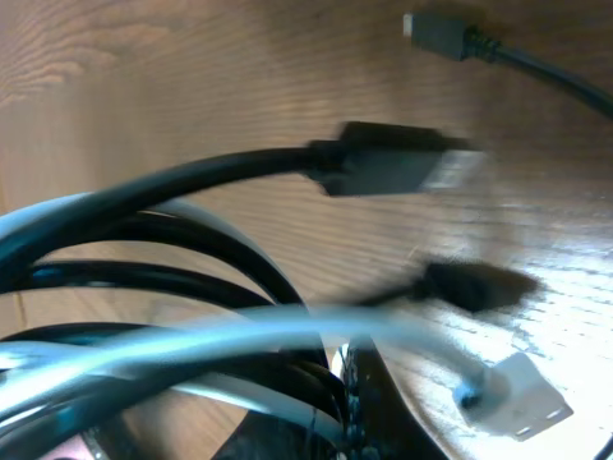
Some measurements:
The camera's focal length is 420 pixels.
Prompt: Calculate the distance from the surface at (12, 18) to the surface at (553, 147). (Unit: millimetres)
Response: 656 mm

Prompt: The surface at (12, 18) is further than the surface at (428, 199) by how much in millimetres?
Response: 379 mm

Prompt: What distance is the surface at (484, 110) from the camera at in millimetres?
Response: 132 mm

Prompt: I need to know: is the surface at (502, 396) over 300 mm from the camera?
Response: No

